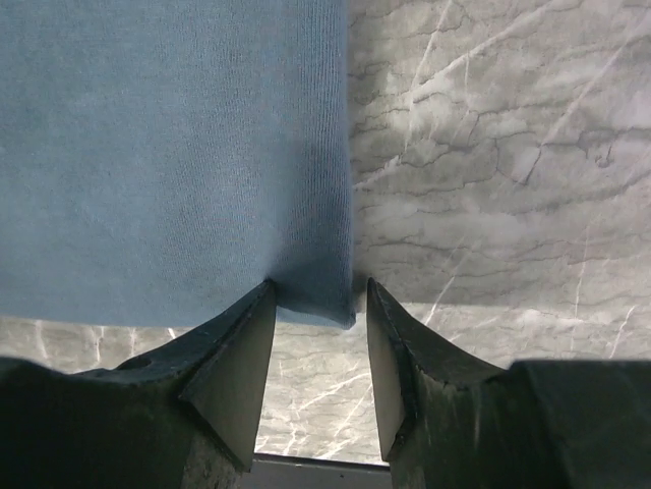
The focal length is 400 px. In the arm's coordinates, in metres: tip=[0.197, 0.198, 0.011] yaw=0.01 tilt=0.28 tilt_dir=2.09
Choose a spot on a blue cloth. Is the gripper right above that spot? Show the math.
Blue cloth: pixel (175, 172)
Spot straight below the gripper: (319, 292)
Error right in the image: about -0.046 m
Error up in the image: about 0.046 m
Image right, in the arm's axes = (cos(yaw), sin(yaw)) = (cos(0.01), sin(0.01)) = (1.000, 0.010)
Image up, in the arm's axes = (-sin(yaw), cos(yaw)) = (-0.010, 1.000)
Move = error right * image right + error up * image up = -0.046 * (1.000, 0.010) + 0.046 * (-0.010, 1.000) = (-0.046, 0.046) m
New position = tip + move = (0.197, 0.198) + (-0.046, 0.046) = (0.151, 0.244) m
Distance to move = sqrt((-0.046)^2 + 0.046^2) = 0.065 m
Lined up (within 0.02 m)? 0.065 >= 0.02, so no
